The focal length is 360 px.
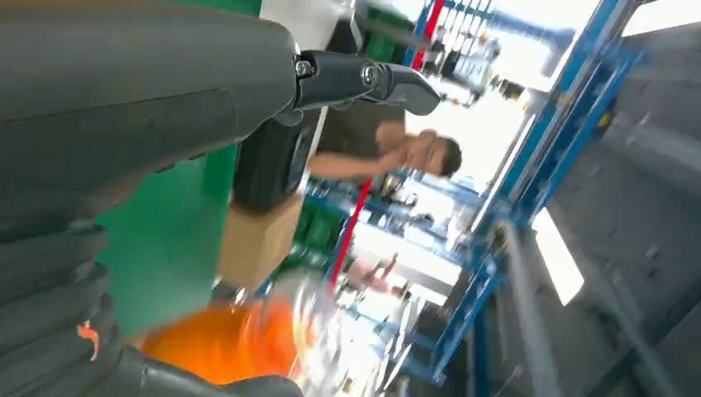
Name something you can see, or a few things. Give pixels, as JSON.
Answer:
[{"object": "bottle", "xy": [240, 339]}]

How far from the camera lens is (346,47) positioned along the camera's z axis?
106.3 cm
